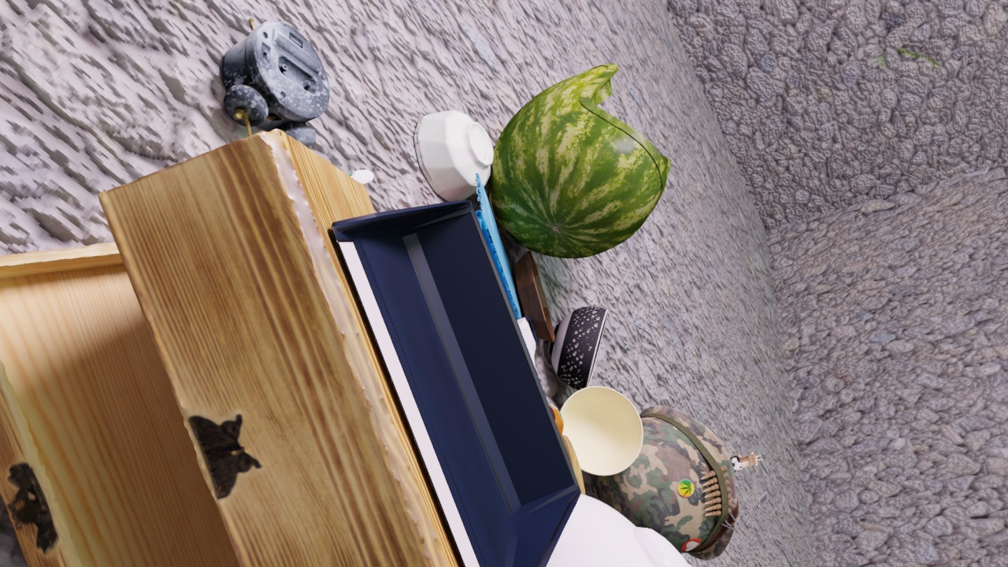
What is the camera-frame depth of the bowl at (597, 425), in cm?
98.9
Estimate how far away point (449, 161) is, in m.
0.86
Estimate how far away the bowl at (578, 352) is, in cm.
102.0
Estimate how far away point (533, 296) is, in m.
0.95
